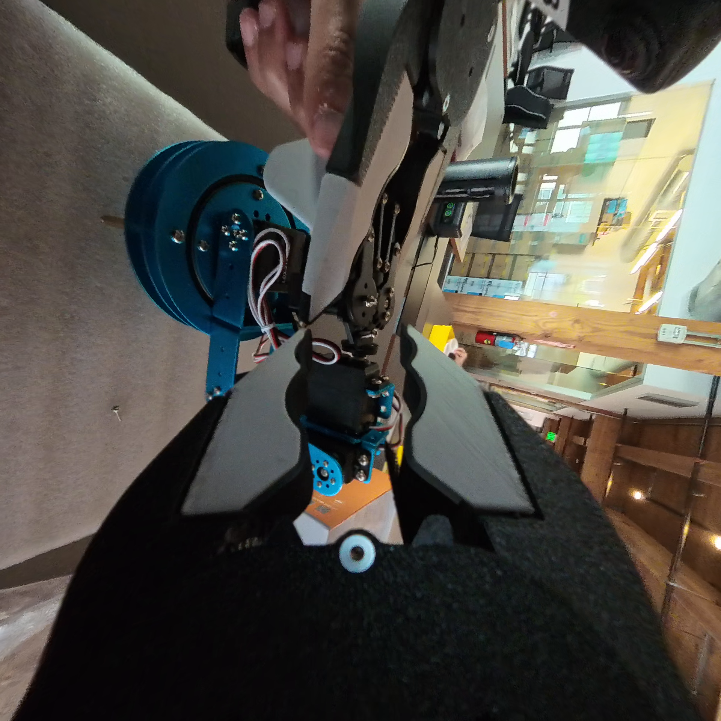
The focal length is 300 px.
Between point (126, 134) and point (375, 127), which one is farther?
point (126, 134)

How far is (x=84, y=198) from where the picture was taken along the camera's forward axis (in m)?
0.180

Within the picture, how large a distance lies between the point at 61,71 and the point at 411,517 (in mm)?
288

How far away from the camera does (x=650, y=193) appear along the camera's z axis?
3.602 m

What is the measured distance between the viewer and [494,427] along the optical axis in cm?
8.1

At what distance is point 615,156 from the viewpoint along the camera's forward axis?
380.8cm

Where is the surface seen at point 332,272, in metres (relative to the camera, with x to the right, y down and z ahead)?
(-0.013, -0.040, 0.135)

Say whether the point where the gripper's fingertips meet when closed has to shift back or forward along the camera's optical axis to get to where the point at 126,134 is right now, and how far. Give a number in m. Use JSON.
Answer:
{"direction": "forward", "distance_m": 0.038}

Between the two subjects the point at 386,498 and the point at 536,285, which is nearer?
the point at 386,498

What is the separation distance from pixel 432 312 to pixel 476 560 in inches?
67.58

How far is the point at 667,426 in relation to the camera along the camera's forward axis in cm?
474.8

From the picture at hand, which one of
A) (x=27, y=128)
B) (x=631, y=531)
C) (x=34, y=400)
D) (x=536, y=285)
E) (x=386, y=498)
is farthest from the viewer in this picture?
(x=631, y=531)

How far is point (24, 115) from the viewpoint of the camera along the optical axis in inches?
6.08

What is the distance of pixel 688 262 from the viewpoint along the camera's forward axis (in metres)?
3.224

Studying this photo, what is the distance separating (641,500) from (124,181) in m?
7.096

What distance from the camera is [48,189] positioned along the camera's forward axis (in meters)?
0.167

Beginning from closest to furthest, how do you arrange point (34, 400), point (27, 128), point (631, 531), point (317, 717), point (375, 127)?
point (317, 717), point (375, 127), point (27, 128), point (34, 400), point (631, 531)

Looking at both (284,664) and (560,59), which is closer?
(284,664)

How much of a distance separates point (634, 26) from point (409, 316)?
0.586 meters

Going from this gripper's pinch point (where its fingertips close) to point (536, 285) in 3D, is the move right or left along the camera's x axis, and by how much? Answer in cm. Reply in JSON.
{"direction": "right", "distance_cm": 233.8}

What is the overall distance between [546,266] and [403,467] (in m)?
4.791

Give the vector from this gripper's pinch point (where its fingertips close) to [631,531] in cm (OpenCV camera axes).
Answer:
(415.4, 262.8, 447.8)

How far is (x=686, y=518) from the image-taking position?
3.012 m

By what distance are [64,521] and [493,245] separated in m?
4.907

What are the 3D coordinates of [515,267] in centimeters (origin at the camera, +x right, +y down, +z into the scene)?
(212.7, -127.9, 414.4)

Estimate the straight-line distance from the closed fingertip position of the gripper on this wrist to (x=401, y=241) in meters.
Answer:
0.068

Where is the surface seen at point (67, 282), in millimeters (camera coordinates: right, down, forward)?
(-176, -47, 182)
